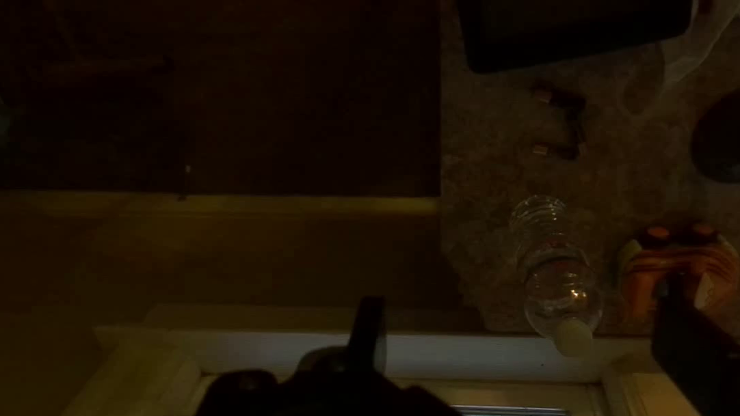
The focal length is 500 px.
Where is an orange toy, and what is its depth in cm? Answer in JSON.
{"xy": [694, 253], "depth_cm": 49.6}
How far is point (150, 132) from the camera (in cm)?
108.8
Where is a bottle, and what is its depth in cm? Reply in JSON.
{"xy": [557, 275], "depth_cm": 40.3}
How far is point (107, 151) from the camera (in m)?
1.123
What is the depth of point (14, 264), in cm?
96.5
